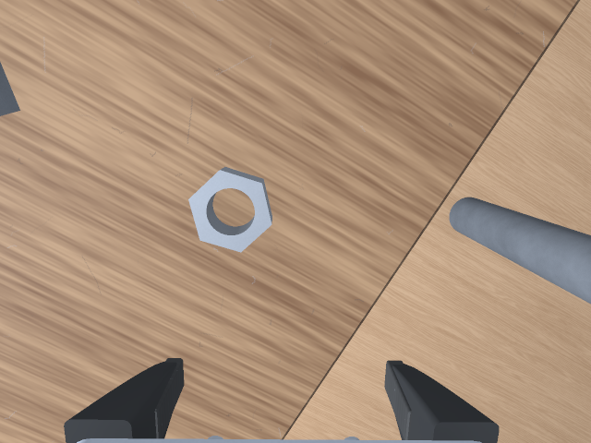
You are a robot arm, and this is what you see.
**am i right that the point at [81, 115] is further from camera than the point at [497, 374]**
No

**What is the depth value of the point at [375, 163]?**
7.2 inches

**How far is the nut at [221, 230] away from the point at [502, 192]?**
36.4 inches

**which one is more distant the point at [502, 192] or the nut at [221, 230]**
The point at [502, 192]

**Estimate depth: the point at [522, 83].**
7.0 inches

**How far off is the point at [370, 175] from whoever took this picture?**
7.2 inches

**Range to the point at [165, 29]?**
6.5 inches

